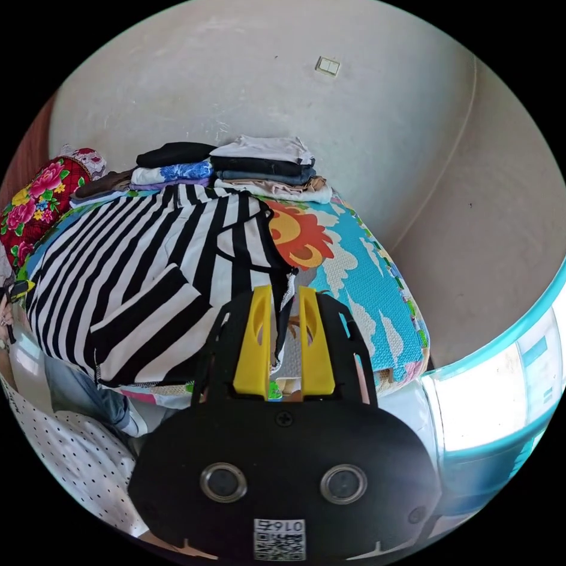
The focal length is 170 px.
- Is the separation between the spot at [361, 291] and the camera under 55 centimetres?
A. Yes B. No
- A
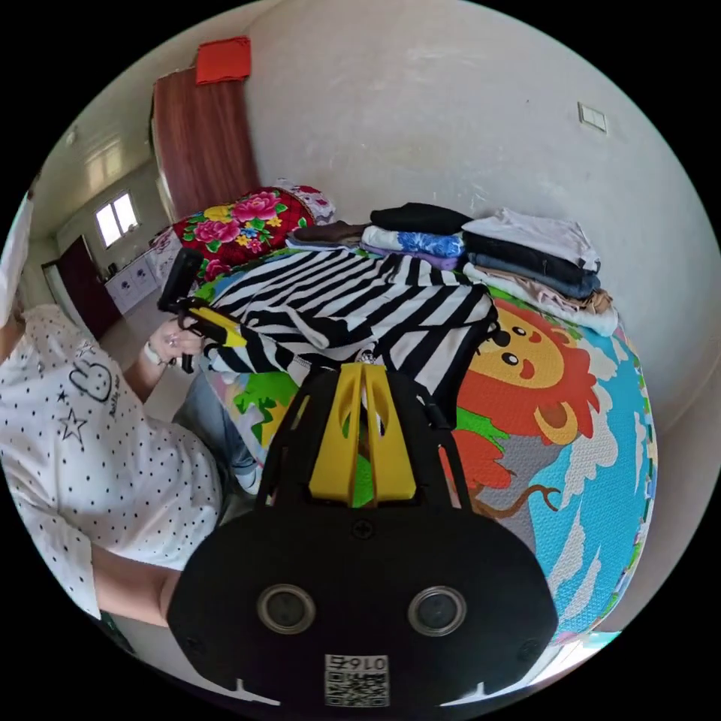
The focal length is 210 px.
- Is the separation between the spot at [384, 551] and the camera under 9.4 centimetres?
A. Yes B. No
- A
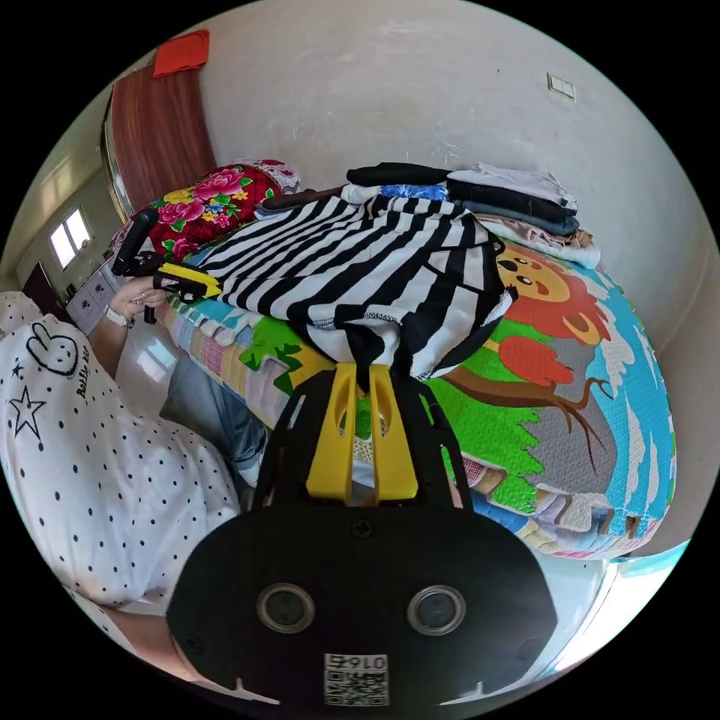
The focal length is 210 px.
- Is the separation between the spot at [494, 337] and the camera under 60 centimetres?
A. No B. Yes
- B
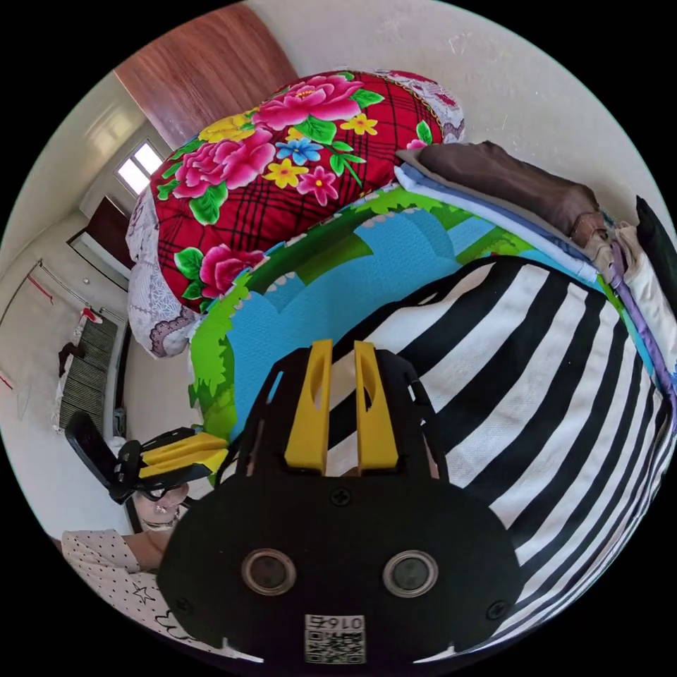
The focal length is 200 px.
- Is the separation between the spot at [234, 440] and the camera under 48 centimetres?
A. Yes B. No
- A
